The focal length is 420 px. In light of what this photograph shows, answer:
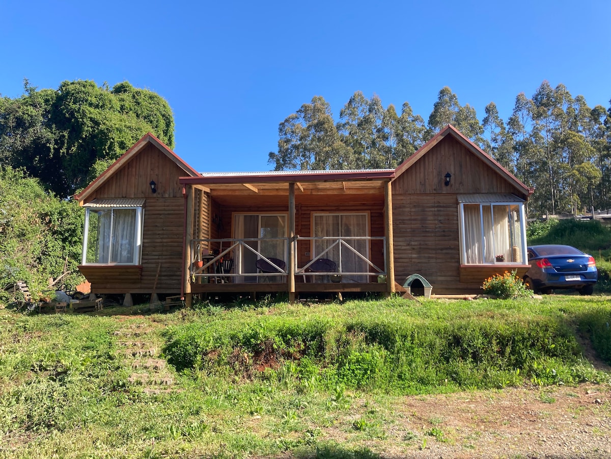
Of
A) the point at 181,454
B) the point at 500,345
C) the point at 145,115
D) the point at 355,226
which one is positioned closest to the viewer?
the point at 181,454

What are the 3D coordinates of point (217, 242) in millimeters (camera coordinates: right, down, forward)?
(-2940, 435, 14008)

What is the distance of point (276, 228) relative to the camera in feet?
47.2

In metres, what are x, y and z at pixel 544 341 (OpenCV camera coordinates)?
(4.20, 1.97, 7.36)

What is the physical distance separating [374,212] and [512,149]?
92.2 feet

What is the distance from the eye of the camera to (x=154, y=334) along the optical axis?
8.78 meters

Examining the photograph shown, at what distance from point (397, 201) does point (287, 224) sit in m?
3.92

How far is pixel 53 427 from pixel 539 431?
6143 millimetres

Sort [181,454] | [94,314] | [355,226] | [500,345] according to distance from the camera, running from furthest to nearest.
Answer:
[355,226], [94,314], [500,345], [181,454]

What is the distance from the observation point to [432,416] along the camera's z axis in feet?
17.9

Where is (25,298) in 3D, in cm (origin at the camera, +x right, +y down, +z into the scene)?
(-834, 205, 1245)

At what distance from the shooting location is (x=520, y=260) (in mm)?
11648

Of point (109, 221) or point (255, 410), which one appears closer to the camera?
point (255, 410)

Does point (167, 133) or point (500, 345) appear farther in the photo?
point (167, 133)

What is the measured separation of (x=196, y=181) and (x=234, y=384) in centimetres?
557

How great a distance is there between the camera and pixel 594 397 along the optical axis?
6.04 meters

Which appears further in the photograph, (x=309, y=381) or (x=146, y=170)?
(x=146, y=170)

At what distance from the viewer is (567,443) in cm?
459

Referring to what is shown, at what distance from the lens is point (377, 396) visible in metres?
6.39

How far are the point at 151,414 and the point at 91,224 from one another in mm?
14020

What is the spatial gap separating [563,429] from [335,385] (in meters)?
3.14

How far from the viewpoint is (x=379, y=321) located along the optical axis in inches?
311

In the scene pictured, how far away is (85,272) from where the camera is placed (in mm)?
12445
